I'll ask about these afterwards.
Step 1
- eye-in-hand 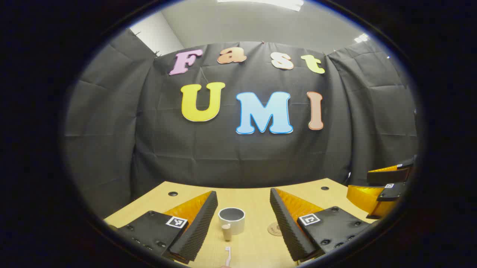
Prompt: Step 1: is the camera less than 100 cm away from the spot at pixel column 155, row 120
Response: Yep.

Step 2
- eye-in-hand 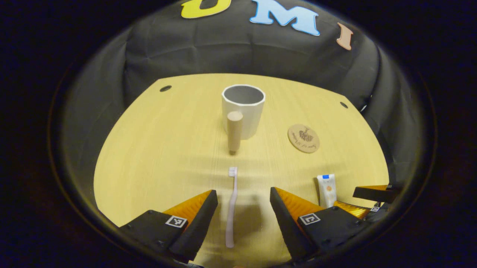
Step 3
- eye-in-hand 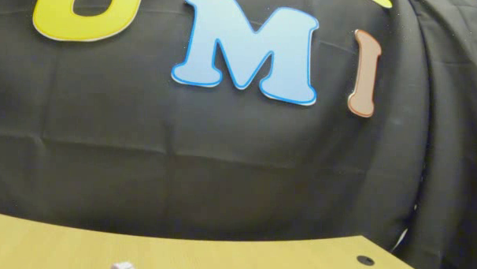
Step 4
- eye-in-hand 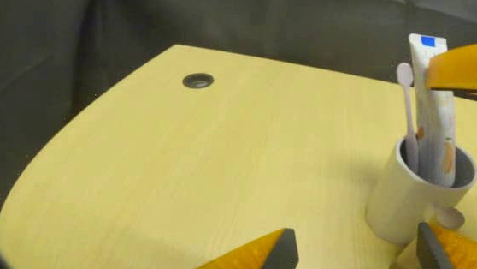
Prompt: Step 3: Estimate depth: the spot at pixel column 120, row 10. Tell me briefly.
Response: It's about 49.6 cm away.

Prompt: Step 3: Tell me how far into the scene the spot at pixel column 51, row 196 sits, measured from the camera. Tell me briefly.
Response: Estimated at 44.4 cm.

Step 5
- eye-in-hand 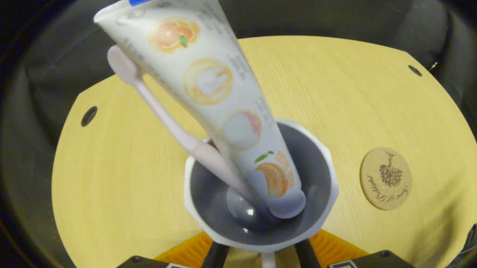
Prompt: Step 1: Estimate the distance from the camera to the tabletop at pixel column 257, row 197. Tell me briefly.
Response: 53.6 cm from the camera.

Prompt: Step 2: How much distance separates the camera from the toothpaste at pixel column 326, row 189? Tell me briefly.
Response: Maybe 17.3 cm.

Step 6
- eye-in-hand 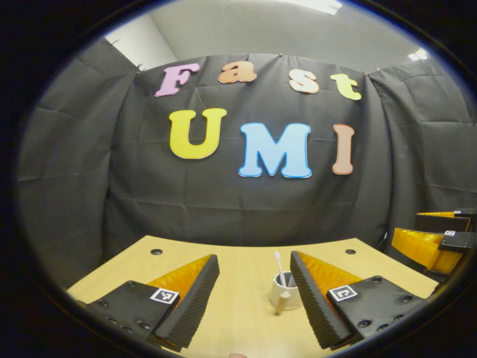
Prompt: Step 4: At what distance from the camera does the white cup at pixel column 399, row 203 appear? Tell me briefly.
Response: Roughly 19.8 cm from the viewpoint.

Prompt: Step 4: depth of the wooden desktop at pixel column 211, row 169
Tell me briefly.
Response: About 32.3 cm from the camera.

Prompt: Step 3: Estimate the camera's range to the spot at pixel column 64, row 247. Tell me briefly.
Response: Close to 31.8 cm.

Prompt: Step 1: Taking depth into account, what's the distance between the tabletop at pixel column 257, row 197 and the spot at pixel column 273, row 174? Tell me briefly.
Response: ~19.6 cm

